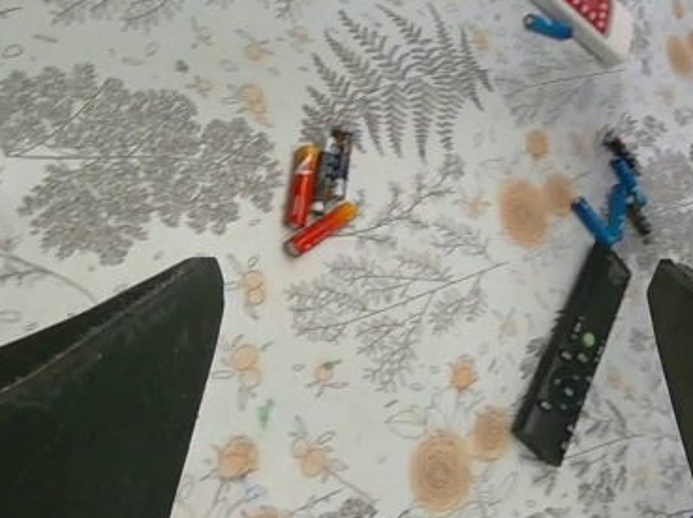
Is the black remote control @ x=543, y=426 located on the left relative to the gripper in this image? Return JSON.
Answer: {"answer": false}
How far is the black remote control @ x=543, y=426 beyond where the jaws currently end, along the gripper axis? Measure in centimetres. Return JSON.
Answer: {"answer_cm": 8.8}
